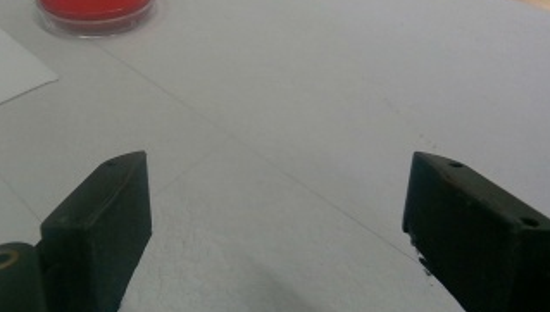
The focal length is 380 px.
Is pixel (6, 106) nearer than 10 inches to the camera or not?
yes
In this picture, how far from the camera is pixel (516, 233)? Measure in inches. A rough figure will do. Reply in plain English.
Pixel (516, 233) appears at a camera distance of 3 inches.
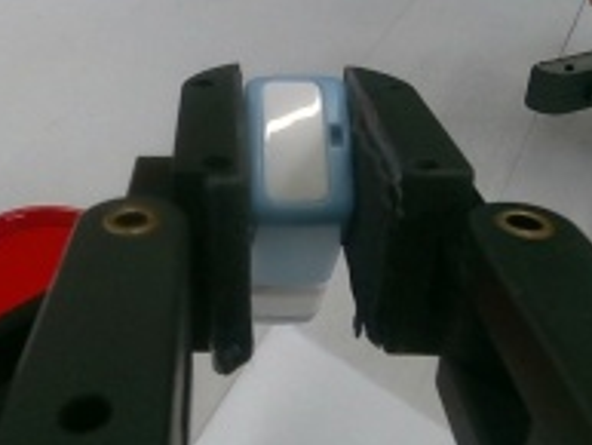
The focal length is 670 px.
Is pixel (154, 231) nearer than 5.6 inches to the camera or not?
yes
In this picture, how far from the camera is pixel (194, 201)? Measure in inches. A rough figure will do. Reply in plain English.
Pixel (194, 201) appears at a camera distance of 3 inches.
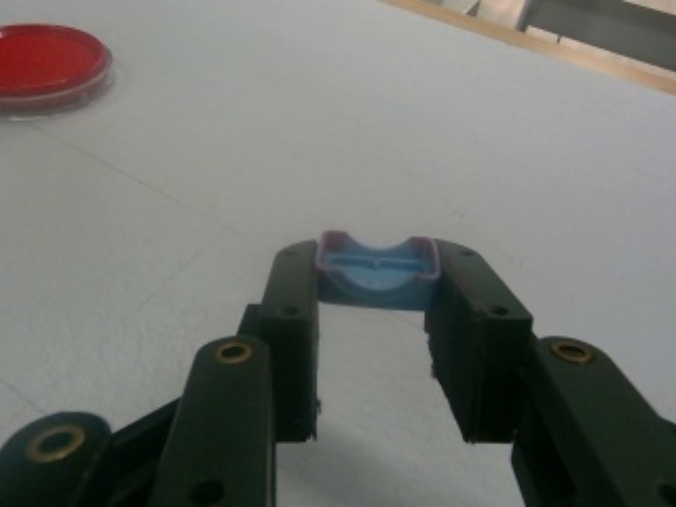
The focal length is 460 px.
Is pixel (330, 77) nearer than 20 inches to the camera or not?
yes
In this picture, how far from the camera is pixel (362, 381)? Measure in inches. A rough figure will do. Reply in plain English.
Pixel (362, 381) appears at a camera distance of 6 inches.
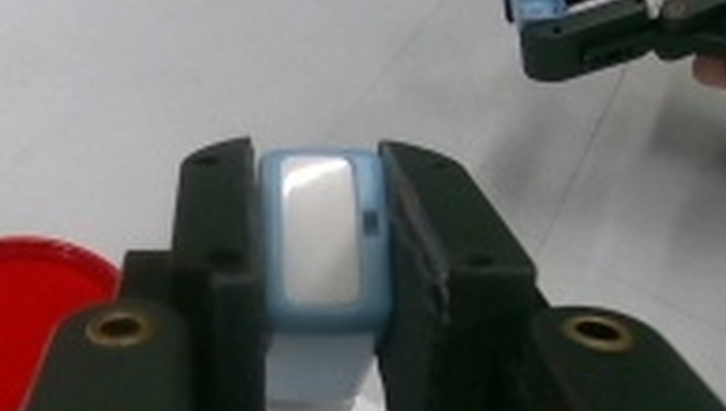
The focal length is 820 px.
Is pixel (24, 345) nearer than 21 inches to the camera or not?
yes
In this picture, how far from the camera is pixel (290, 132)? Measure in inches. A rough figure will do. Reply in plain English.
Pixel (290, 132) appears at a camera distance of 13 inches.
